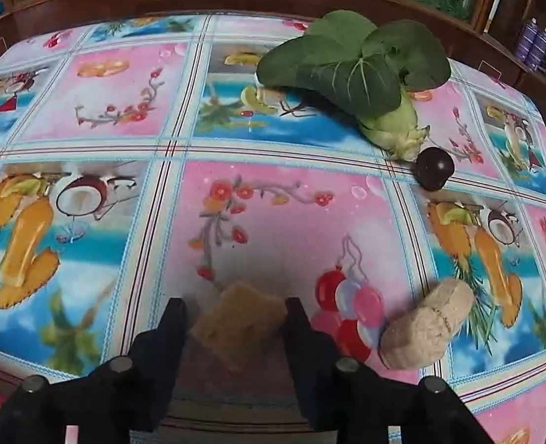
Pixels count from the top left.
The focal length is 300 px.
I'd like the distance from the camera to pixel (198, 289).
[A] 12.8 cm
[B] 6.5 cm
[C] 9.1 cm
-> [A]
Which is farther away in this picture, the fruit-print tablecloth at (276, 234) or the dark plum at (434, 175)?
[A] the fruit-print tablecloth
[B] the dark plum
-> [B]
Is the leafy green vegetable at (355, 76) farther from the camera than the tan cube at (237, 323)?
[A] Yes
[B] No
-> [A]
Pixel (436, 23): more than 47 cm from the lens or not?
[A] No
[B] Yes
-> [B]
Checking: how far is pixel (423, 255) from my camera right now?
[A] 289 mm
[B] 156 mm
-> [B]
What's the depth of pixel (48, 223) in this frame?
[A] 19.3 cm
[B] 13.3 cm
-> [B]
